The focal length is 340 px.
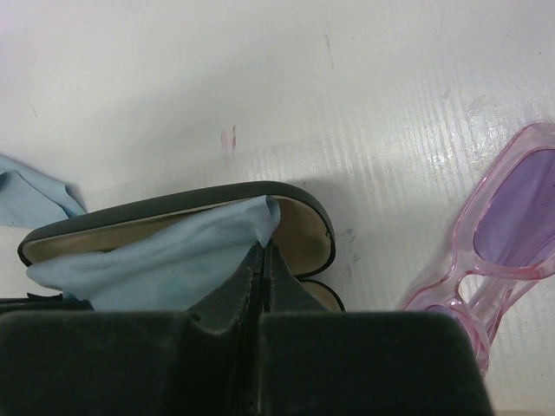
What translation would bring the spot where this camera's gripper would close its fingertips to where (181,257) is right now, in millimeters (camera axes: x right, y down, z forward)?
(-40, 3, 11)

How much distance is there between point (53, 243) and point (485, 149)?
204 millimetres

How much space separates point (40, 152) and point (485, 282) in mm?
263

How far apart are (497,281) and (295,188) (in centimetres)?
9.8

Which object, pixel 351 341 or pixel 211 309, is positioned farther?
pixel 211 309

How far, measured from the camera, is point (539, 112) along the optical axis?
142 millimetres

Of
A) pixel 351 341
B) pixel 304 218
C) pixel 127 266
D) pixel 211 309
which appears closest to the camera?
pixel 351 341

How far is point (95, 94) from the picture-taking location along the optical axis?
202 mm

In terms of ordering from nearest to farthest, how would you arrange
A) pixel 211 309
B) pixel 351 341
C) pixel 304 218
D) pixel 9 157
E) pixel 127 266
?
pixel 351 341 → pixel 211 309 → pixel 304 218 → pixel 127 266 → pixel 9 157

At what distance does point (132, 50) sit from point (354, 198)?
150 millimetres

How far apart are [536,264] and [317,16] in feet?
0.468

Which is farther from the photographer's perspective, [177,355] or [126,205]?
[126,205]

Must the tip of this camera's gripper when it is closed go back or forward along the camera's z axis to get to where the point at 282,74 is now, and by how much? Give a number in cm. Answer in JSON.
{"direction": "forward", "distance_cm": 2.1}

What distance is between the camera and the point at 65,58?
206 mm

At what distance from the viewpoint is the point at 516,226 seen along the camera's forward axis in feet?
0.472

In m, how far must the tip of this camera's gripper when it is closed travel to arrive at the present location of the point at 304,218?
0.027

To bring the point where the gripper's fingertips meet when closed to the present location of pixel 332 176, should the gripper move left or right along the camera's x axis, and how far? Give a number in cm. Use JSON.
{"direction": "right", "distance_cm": 3.2}

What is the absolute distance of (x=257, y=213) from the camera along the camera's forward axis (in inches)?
5.32

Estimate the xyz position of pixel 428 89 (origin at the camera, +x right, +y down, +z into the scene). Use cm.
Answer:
(6.7, -5.4, 15.3)

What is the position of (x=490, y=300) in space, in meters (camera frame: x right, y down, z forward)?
(0.093, 0.040, 0.149)

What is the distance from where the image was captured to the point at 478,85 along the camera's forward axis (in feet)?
0.482

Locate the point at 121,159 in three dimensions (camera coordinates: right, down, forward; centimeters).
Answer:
(-9.3, -3.0, 20.0)

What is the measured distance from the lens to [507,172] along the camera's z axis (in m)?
0.144

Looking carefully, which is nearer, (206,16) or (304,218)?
(304,218)

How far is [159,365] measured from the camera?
0.102ft

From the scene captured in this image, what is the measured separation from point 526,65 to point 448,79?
0.030 meters

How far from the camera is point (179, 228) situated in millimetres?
149
